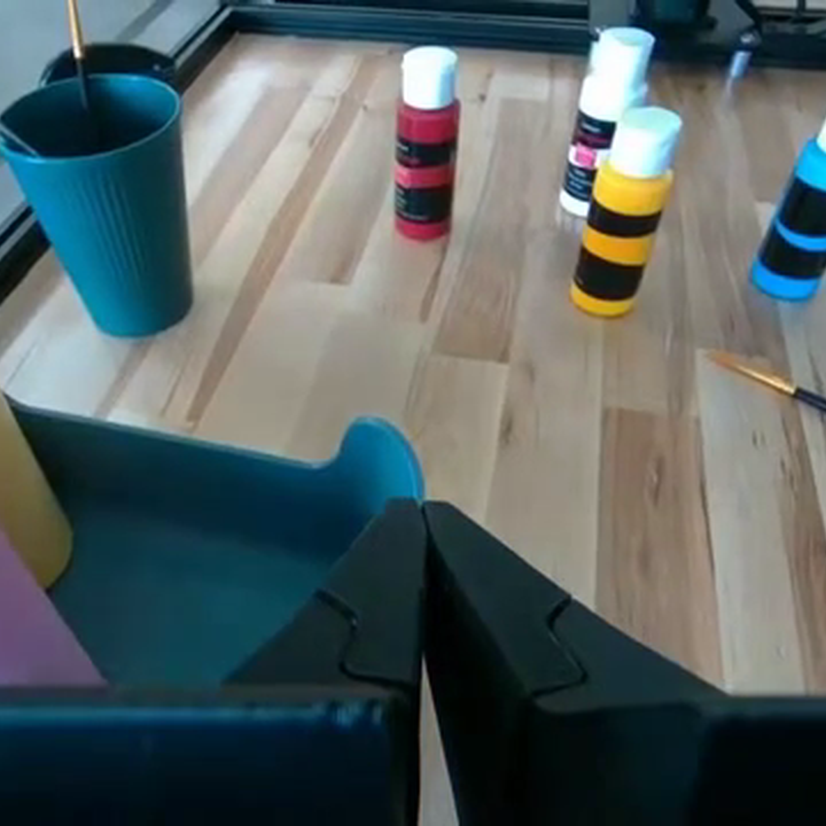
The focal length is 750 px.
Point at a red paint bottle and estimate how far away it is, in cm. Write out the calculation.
Position in the image: (427, 67)
Edge pixels: (421, 240), (432, 49)
Span in the image = sqrt((432 - 421)^2 + (240 - 49)^2) = 191 px
Actual span: about 10.1 cm
Depth = focal length * actual span / span in the image = 750 * 10.1 / 191 = 39.7 cm
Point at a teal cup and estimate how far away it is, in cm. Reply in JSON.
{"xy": [102, 180], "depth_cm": 30.7}
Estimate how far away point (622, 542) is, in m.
0.291
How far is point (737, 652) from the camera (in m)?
0.259
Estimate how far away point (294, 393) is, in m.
0.352
